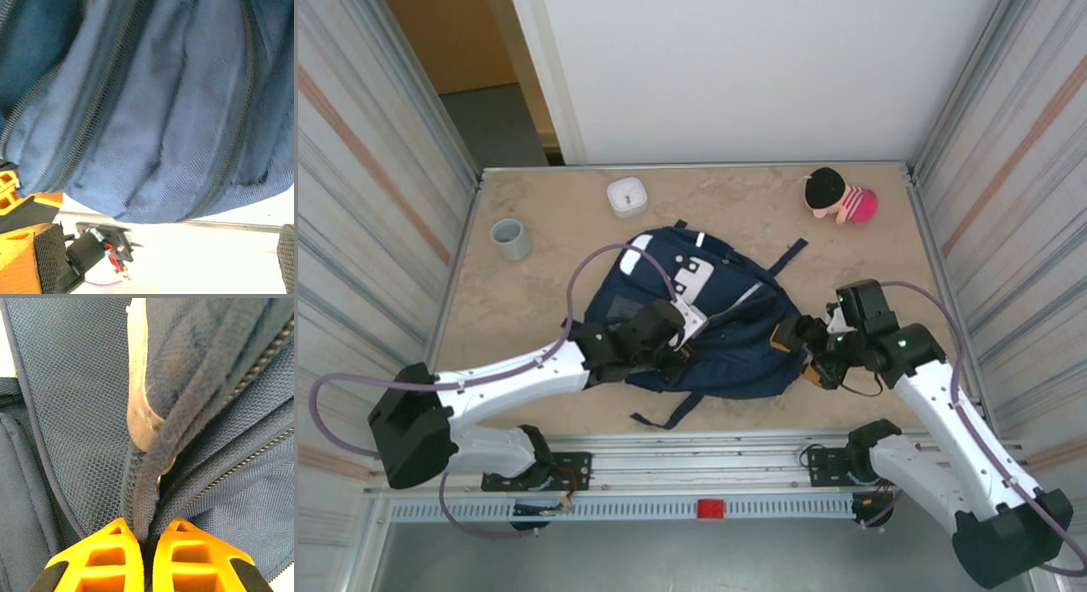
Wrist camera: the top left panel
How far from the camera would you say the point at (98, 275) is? Roughly 70.9 cm.
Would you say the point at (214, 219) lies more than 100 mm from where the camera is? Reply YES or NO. YES
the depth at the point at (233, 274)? 31.6 cm from the camera.
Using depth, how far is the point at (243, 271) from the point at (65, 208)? That's roughly 47.8 cm.
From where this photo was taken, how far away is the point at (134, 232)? I'd say 45.6 cm.
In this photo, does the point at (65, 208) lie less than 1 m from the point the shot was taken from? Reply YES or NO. YES
